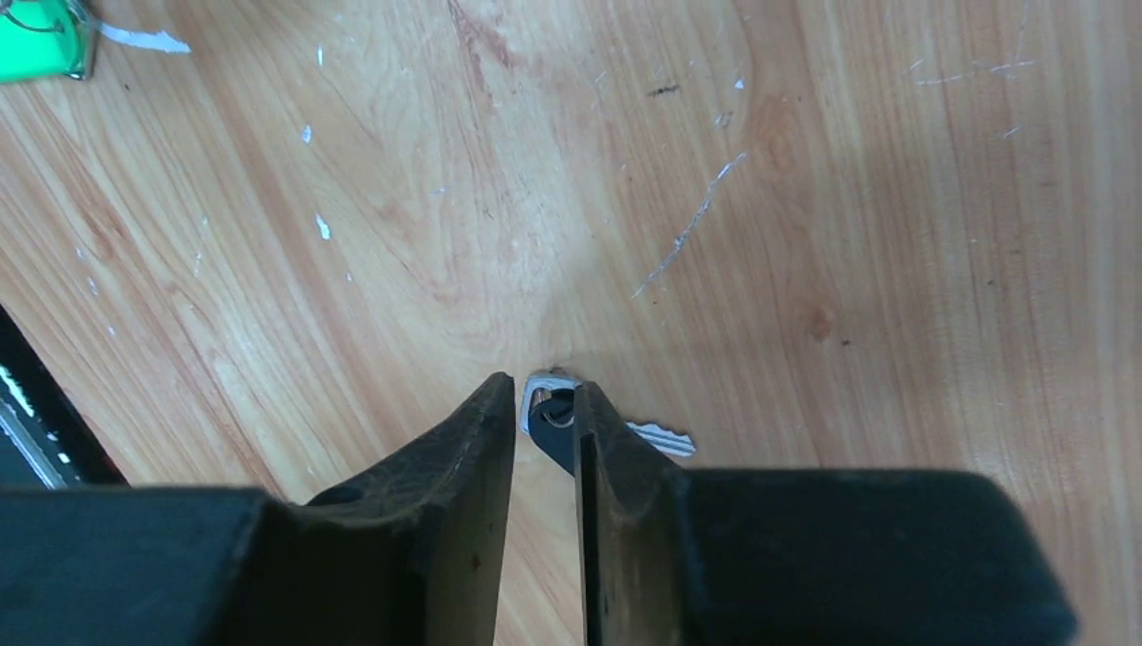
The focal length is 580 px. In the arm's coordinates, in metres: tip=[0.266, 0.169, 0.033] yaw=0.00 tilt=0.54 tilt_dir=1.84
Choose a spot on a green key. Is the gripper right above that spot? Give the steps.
Green key: pixel (57, 53)
Spot straight below the gripper: (557, 355)
Gap right in the picture ≈ -0.141 m
Gap up in the picture ≈ 0.084 m
Picture right, in the arm's axes = (cos(yaw), sin(yaw)) = (cos(0.00), sin(0.00)) = (1.000, 0.000)
Picture up, in the arm's axes = (-sin(yaw), cos(yaw)) = (0.000, 1.000)
Move = gap right × picture right + gap up × picture up = -0.141 × (1.000, 0.000) + 0.084 × (0.000, 1.000) = (-0.141, 0.084) m
New position = tip + move = (0.266, 0.169) + (-0.141, 0.084) = (0.125, 0.253) m
Length of the move = √((-0.141)² + 0.084²) = 0.164 m
Lined up (within 0.02 m)? 0.164 ≥ 0.02, so no
